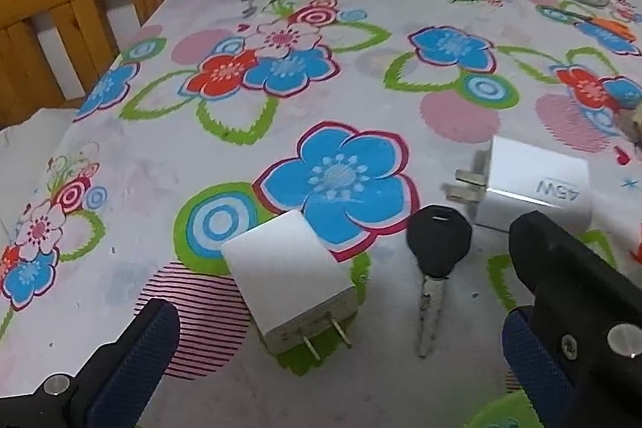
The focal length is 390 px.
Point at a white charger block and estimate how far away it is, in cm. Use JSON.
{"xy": [294, 287], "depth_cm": 14.1}
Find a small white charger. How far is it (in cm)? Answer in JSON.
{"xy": [526, 179], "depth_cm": 17.1}
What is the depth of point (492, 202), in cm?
17.0
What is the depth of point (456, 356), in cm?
14.3
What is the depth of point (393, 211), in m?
0.193
